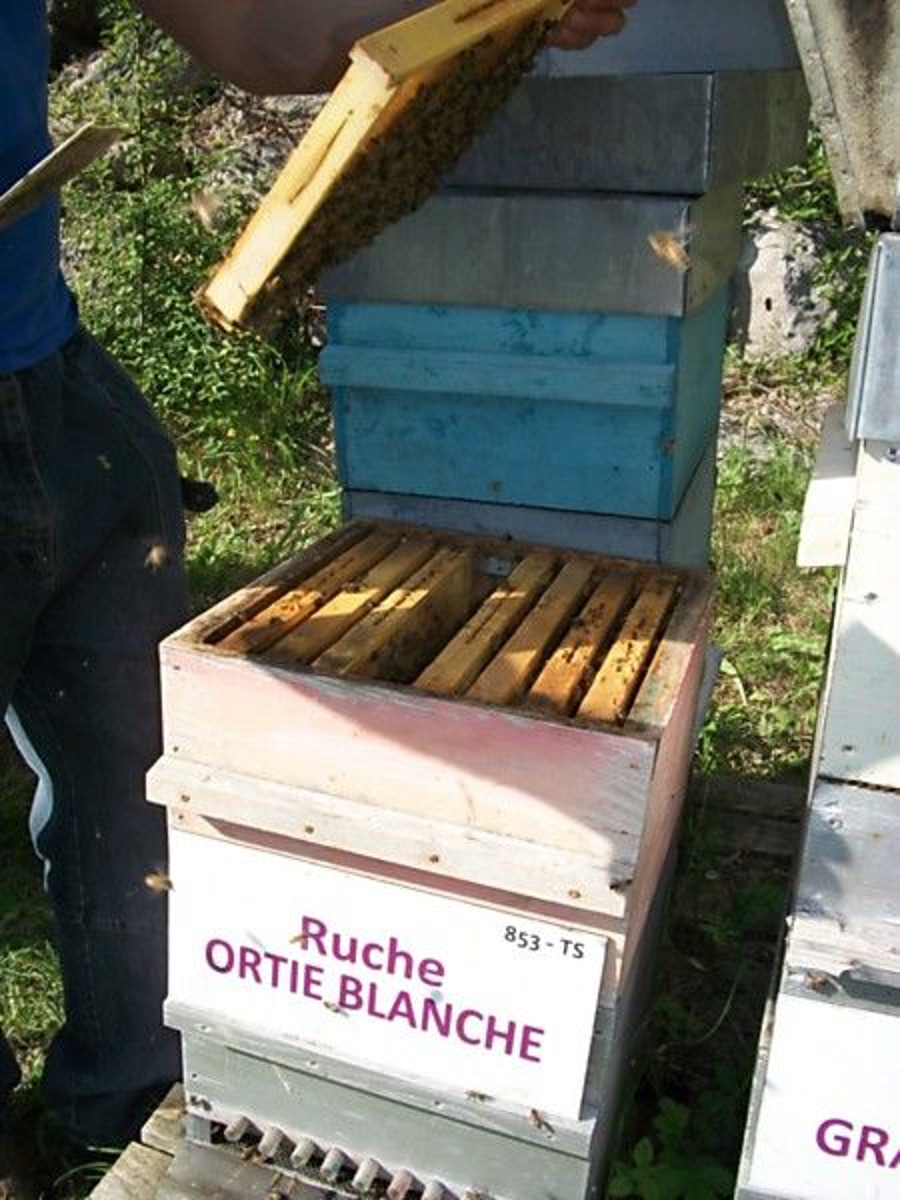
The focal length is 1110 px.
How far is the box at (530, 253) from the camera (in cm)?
124.0
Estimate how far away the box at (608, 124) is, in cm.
129.0
